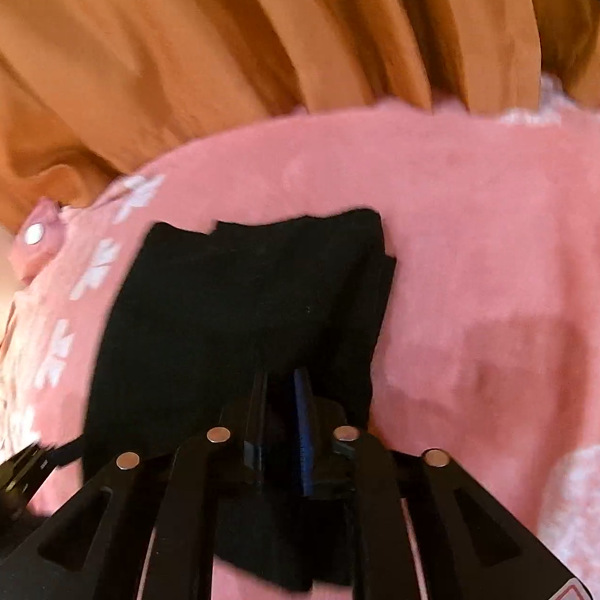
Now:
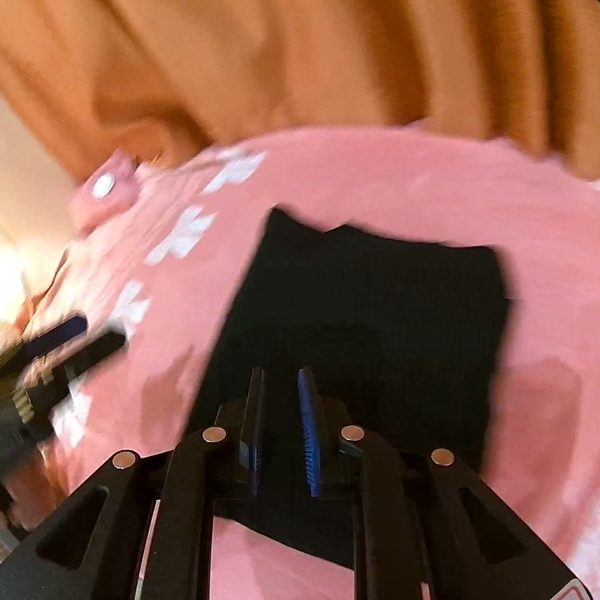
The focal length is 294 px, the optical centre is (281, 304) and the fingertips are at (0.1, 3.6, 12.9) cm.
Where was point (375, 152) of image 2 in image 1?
[257, 146]
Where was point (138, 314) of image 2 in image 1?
[65, 350]
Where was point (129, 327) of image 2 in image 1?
[60, 363]
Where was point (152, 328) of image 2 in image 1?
[76, 360]
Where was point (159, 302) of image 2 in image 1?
[80, 334]
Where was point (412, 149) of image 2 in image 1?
[291, 134]
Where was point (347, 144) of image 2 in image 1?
[232, 146]
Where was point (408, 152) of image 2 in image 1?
[288, 138]
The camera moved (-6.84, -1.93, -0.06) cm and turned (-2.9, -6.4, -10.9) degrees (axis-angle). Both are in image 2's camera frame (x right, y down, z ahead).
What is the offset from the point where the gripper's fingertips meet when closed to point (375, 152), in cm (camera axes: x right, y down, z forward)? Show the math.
Same point in image 1: (257, 146)
Lens distortion: too large to triangulate
Depth ≈ 25.5 cm
Right of the camera ≈ 9.4 cm
Down from the camera ≈ -15.2 cm
From the fingertips = (right, down, depth) - fingertips = (9.4, -15.2, 25.5) - (0.1, 3.6, 12.9) = (9.3, -18.8, 12.6) cm
Between the fingers? no
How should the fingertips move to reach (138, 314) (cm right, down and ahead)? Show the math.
Same point in image 1: (65, 350)
Lens distortion: too large to triangulate
Depth ≈ 32.6 cm
Right of the camera ≈ -17.4 cm
Down from the camera ≈ 1.2 cm
From the fingertips = (right, down, depth) - fingertips = (-17.4, 1.2, 32.6) - (0.1, 3.6, 12.9) = (-17.5, -2.4, 19.7) cm
Between the fingers? no
